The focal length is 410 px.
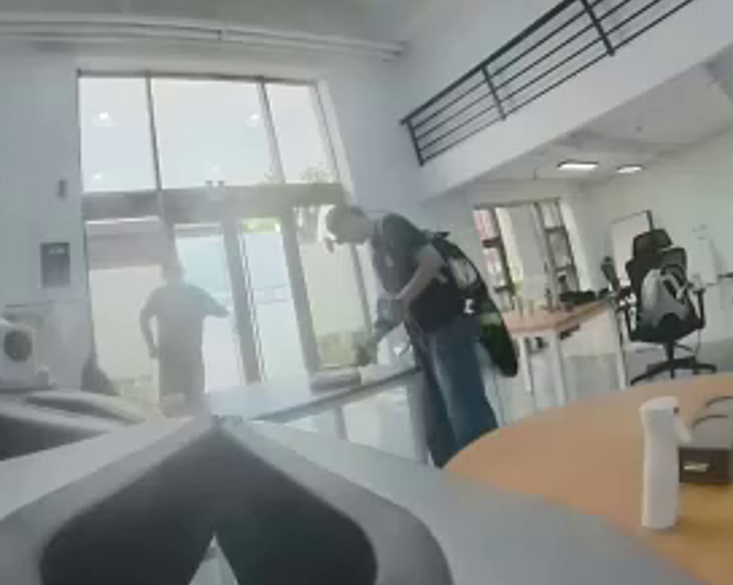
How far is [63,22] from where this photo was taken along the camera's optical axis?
3643mm

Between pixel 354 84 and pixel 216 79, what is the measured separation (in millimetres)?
2635

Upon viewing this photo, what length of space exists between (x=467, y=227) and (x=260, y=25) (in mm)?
5354

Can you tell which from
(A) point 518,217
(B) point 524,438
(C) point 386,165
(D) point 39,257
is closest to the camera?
(B) point 524,438

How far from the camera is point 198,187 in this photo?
17.916ft

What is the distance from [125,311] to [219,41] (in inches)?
177.00

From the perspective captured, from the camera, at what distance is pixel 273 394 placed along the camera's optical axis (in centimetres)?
253.9

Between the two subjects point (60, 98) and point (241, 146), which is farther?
point (241, 146)

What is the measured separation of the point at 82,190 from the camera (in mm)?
4352

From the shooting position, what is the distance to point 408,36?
275.77 inches

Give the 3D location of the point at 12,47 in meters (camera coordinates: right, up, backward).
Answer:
(-4.746, 3.368, -3.490)

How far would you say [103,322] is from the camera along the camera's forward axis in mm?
4484

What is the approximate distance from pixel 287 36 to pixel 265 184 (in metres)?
2.511

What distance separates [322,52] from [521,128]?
3.639 metres

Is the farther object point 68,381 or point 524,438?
point 68,381

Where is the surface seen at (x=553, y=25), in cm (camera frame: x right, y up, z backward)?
(287.4, 348.7, -509.3)

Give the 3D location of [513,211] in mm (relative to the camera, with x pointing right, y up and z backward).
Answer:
(3362, 1713, -9428)

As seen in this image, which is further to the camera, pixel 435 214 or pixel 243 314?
pixel 435 214

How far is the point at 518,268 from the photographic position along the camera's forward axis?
9149 mm

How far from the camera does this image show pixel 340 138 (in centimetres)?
673.8

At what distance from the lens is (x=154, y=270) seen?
499.2 cm

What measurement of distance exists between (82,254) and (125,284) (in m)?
0.737

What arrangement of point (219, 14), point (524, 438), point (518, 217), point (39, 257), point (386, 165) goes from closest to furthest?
point (524, 438)
point (39, 257)
point (219, 14)
point (386, 165)
point (518, 217)
